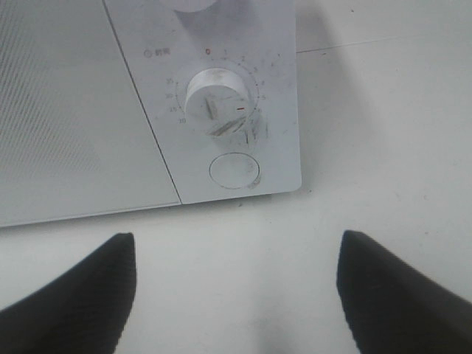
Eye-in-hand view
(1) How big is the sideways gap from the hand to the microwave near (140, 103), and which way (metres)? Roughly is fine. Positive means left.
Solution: 0.06
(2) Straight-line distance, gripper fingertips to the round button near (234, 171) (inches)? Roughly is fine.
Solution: 6
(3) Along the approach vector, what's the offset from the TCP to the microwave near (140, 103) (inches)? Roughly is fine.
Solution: 5
